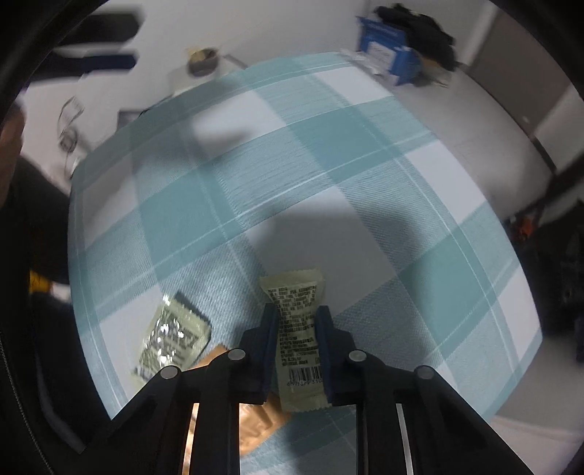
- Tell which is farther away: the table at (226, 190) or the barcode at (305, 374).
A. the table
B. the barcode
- A. the table
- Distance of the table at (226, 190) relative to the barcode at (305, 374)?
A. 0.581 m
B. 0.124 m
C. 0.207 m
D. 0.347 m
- B. 0.124 m
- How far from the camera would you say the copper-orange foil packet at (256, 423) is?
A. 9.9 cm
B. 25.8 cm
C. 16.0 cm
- A. 9.9 cm
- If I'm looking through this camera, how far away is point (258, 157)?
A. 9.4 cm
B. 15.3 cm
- B. 15.3 cm
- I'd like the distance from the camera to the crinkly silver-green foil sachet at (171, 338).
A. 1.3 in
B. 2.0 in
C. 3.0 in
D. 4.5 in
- D. 4.5 in
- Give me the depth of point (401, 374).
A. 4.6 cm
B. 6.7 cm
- B. 6.7 cm
